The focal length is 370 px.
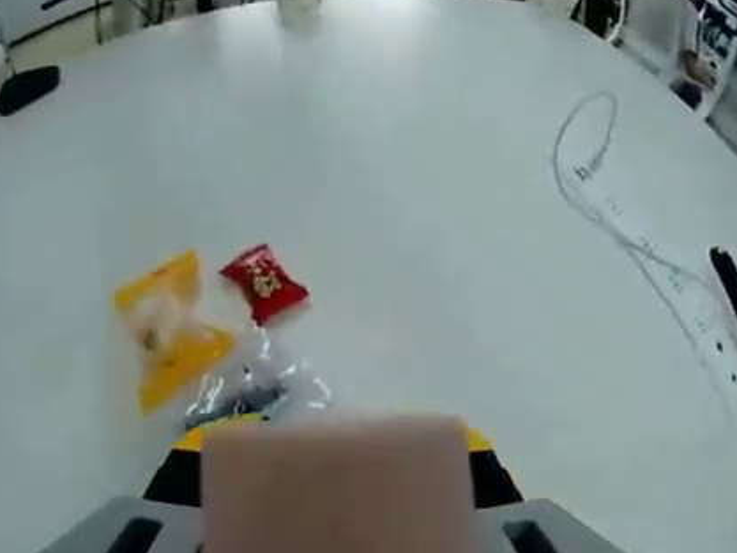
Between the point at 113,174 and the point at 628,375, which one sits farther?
the point at 113,174

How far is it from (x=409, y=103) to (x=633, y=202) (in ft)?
0.746

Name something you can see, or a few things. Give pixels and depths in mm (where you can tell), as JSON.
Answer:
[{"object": "looped cable", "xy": [628, 244]}, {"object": "black mouse", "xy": [27, 89], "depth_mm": 261}]

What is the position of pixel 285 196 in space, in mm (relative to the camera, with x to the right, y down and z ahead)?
(-52, -50, 227)

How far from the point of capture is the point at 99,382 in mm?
148

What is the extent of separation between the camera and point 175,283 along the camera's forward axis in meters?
0.166

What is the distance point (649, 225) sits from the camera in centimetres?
26.4

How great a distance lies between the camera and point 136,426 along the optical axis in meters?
0.141

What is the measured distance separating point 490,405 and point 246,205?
179 millimetres

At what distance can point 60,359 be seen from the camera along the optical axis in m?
0.148

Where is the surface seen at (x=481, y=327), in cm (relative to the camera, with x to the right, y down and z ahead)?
(6.1, 2.8, 19.4)

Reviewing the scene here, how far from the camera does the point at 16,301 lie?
0.157m

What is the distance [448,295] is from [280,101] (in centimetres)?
21.2

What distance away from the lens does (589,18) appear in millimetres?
2645

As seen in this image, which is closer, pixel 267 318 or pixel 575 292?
pixel 267 318

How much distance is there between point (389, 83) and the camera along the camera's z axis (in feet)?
1.047

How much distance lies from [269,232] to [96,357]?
12.2 centimetres

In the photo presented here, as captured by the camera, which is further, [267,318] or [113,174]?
[113,174]
